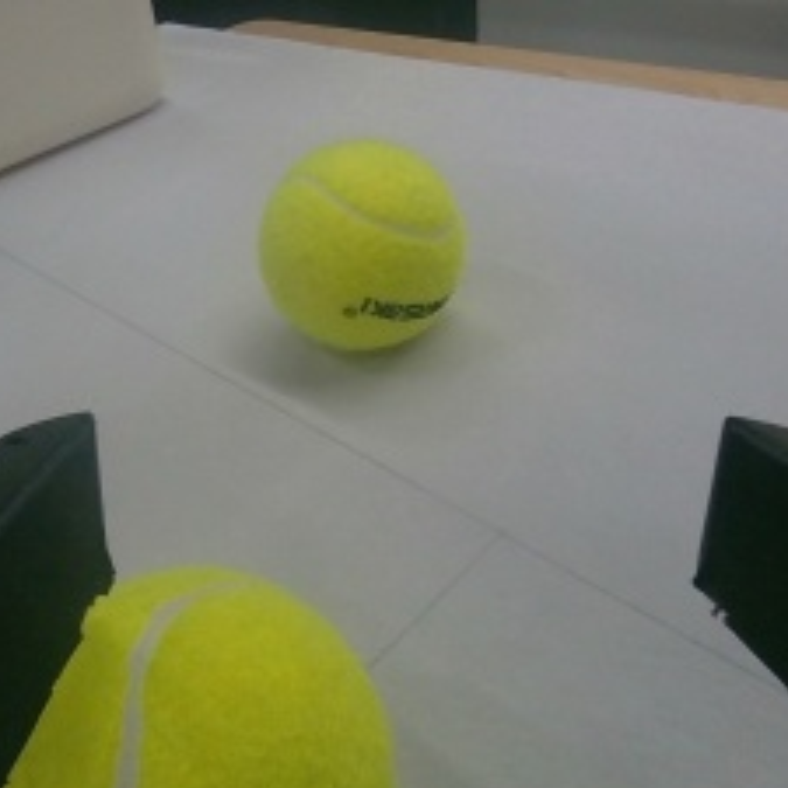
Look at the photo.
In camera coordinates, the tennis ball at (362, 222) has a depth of 217 millimeters.
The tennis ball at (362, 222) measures 62 millimeters across.
